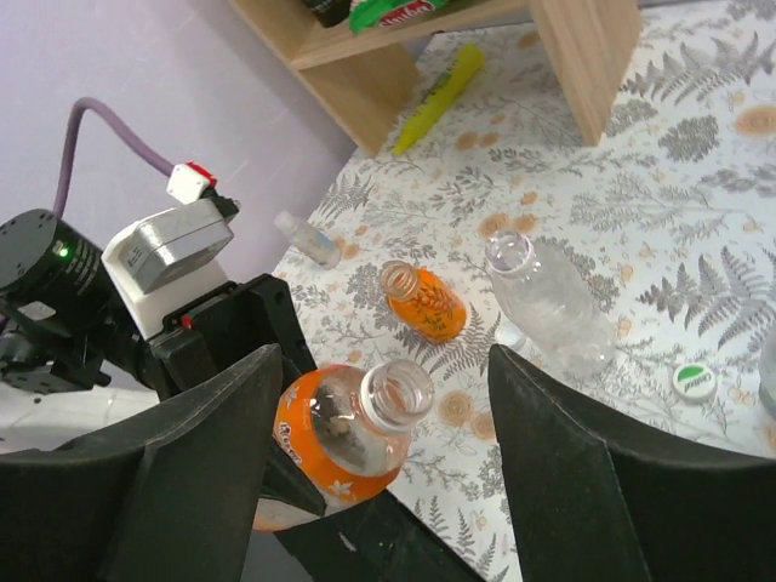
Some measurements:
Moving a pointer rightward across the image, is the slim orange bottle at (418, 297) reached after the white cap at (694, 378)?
no
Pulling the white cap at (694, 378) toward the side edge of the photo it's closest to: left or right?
right
